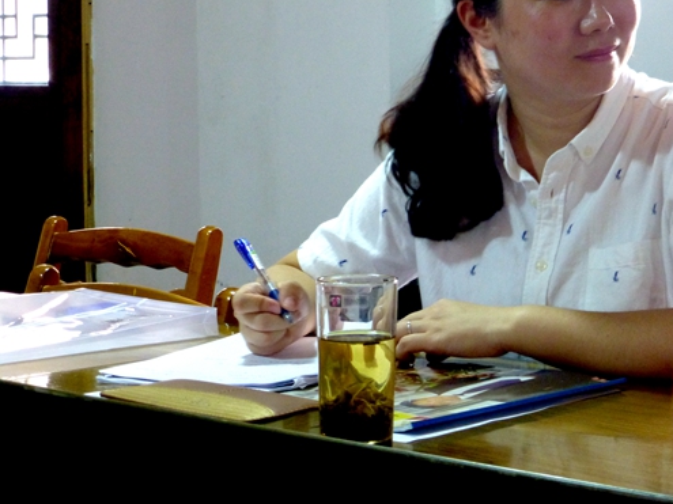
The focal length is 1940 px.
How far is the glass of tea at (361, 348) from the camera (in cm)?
158.0
